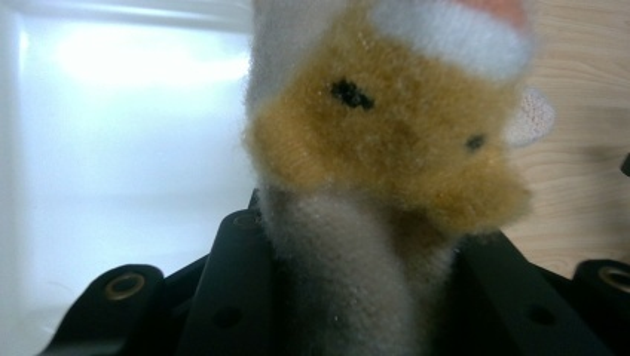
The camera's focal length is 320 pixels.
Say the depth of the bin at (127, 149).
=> 22.8 centimeters
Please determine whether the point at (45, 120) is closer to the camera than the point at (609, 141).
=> Yes
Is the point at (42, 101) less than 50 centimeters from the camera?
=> Yes
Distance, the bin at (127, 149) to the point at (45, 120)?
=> 5.3 centimeters
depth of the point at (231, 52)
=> 25.3 centimeters
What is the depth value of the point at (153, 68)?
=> 23.5 centimeters
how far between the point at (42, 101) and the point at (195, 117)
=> 9.8 centimeters
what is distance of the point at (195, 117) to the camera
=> 24.2 centimeters
